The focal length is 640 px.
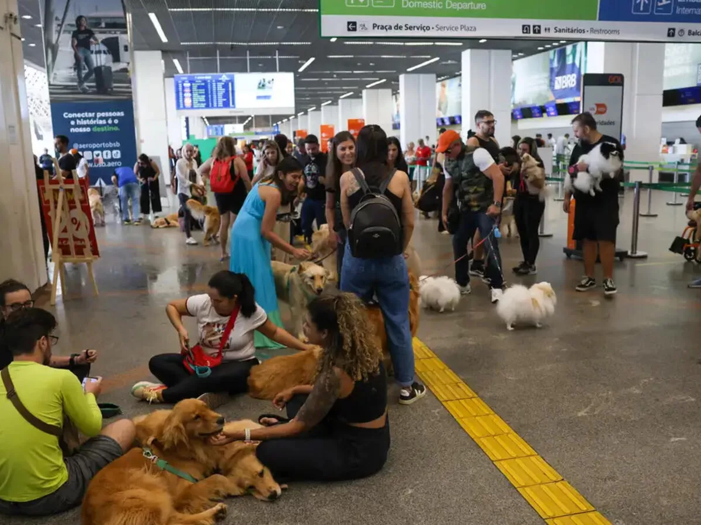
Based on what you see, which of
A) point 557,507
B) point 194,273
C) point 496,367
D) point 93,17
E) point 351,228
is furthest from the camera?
point 93,17

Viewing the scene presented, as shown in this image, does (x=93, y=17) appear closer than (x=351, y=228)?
No

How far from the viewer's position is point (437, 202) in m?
9.42

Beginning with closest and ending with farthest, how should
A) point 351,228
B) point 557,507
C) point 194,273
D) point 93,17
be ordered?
point 557,507 → point 351,228 → point 194,273 → point 93,17

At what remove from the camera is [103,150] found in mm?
15358

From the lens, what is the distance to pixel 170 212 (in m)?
16.8

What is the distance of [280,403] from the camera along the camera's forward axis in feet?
11.3

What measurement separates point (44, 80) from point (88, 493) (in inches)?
971

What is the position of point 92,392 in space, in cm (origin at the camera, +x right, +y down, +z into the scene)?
(-138, 70, 337)

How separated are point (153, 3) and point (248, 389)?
13.2 m

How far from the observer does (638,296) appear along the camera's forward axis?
22.2 ft

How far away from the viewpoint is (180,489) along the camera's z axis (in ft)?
9.32

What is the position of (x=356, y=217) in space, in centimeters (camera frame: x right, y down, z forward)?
(4, -27, 378)

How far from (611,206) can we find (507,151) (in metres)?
1.89

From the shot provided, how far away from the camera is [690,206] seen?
7.10 metres

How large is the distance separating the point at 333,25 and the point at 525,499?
5311 millimetres

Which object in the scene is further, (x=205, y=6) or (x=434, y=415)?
(x=205, y=6)

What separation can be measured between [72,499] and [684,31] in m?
8.08

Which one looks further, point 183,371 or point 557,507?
point 183,371

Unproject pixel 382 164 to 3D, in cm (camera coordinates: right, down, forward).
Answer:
(20, -62, 401)

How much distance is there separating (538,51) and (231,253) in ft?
76.7

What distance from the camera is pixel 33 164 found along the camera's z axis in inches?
286

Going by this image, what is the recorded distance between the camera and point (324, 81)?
32732 mm
